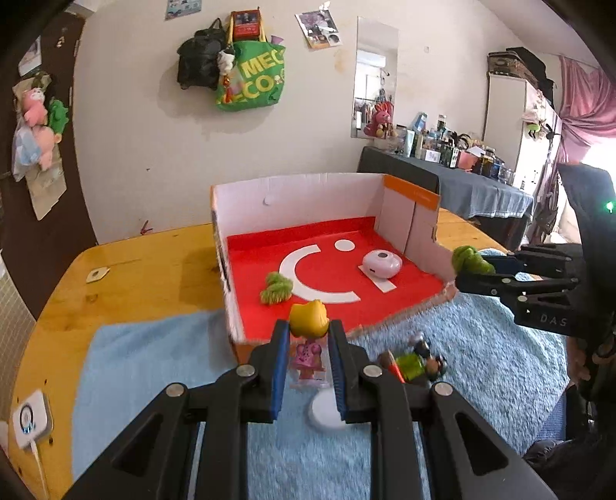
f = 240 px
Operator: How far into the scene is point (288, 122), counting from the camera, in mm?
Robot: ~1111 mm
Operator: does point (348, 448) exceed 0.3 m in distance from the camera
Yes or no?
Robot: No
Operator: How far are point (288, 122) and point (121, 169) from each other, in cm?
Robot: ~100.3 cm
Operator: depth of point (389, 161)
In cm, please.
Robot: ~107.8 cm
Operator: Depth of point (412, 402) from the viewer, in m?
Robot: ~0.062 m
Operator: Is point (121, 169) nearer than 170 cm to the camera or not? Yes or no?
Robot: Yes
